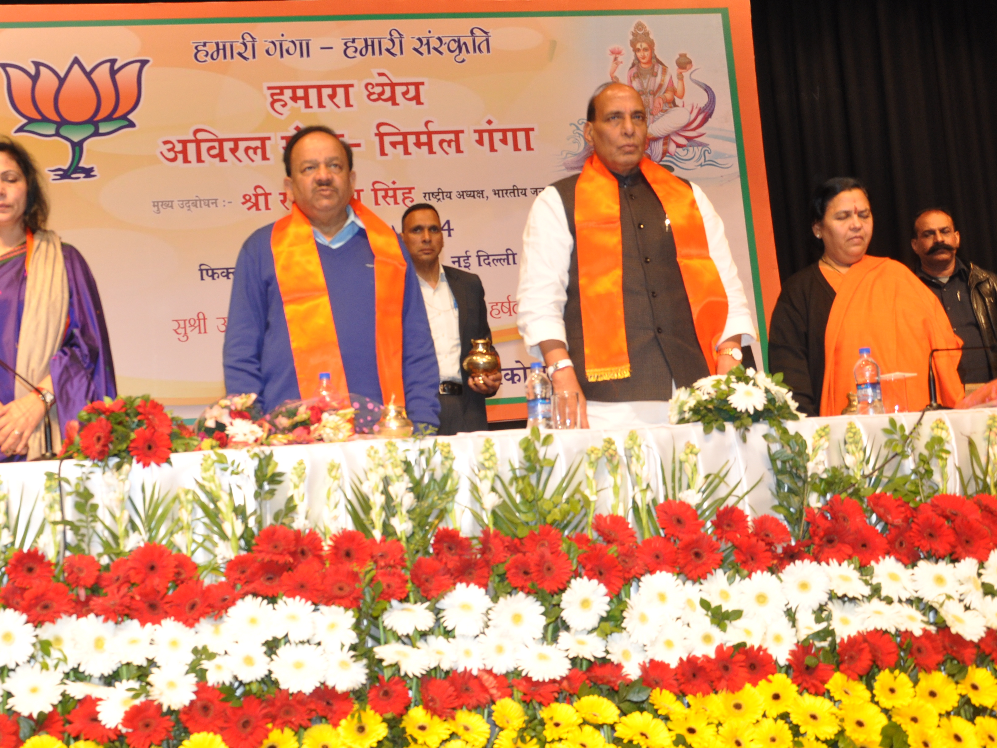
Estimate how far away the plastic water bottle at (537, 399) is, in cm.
251.8
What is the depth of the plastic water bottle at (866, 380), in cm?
268.6
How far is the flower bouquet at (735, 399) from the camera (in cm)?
229.9
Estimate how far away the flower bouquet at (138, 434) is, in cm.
211.3
